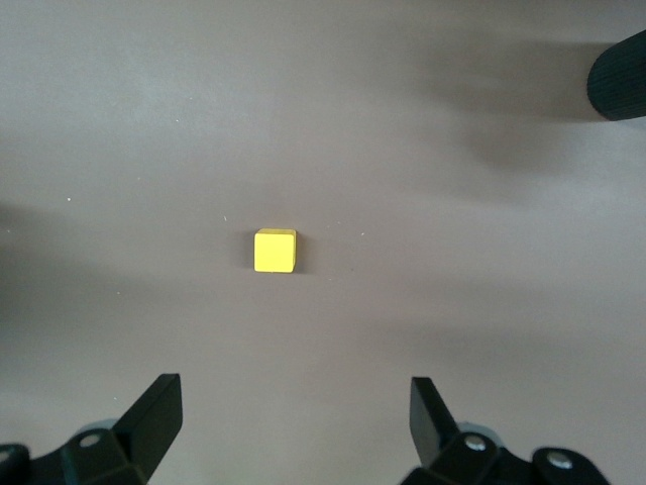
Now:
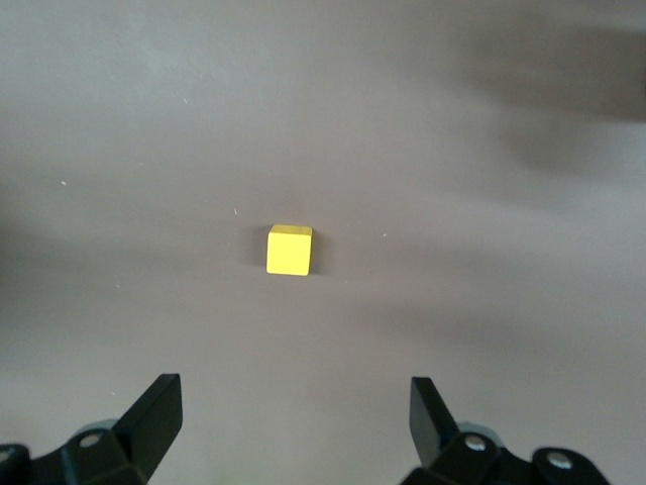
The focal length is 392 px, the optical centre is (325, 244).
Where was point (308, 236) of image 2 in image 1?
[291, 236]
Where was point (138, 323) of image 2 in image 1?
[138, 328]
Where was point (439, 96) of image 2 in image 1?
[403, 106]
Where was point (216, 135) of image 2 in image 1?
[206, 150]
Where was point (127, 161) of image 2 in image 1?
[126, 176]
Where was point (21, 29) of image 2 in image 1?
[34, 65]
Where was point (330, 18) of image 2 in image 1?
[303, 43]
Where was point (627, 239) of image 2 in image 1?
[586, 229]
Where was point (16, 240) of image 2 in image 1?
[25, 253]
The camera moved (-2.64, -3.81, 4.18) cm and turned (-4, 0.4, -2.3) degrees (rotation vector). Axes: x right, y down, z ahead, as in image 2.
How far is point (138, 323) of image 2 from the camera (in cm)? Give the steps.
Same point in image 1: (138, 328)
Lens distortion: small
Corrected for the turn = (138, 328) rotated by (4, -0.4, 2.3) degrees = (134, 292)
Shift in y = 292 − 323 = -31 px
Pixels from centre = 292 − 244 = 48 px
Depth = (focal length × move down − pixels from centre × move ahead) ÷ shift = (392 × (-3.81) − 48 × 4.18) ÷ (-31) = (-1493.52 − 200.64) ÷ (-31) = -1694.16 ÷ (-31) = 54.7 cm
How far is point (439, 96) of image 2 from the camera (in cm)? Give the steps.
Same point in image 1: (403, 106)
Lens distortion: small
Corrected for the turn = (403, 106) rotated by (4, -0.4, 2.3) degrees = (408, 78)
Shift in x = 408 − 439 = -31 px
Pixels from centre = 408 − 325 = 83 px
Depth = (focal length × move right − pixels from centre × move ahead) ÷ shift = (392 × (-2.64) − 83 × 4.18) ÷ (-31) = (-1034.88 − 346.94) ÷ (-31) = -1381.82 ÷ (-31) = 44.6 cm
